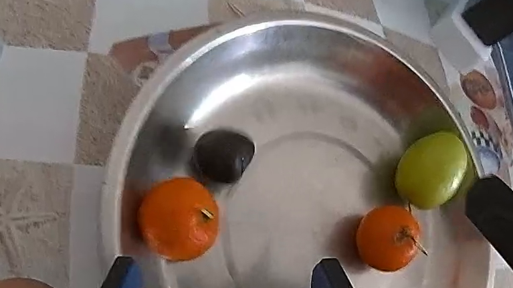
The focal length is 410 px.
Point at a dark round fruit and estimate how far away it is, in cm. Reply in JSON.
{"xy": [221, 156], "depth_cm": 19.5}
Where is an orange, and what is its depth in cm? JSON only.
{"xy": [180, 213], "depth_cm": 16.5}
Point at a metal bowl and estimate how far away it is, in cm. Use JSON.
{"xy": [328, 101], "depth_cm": 24.1}
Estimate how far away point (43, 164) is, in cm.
18.2
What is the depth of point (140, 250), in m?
0.169
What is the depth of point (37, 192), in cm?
17.8
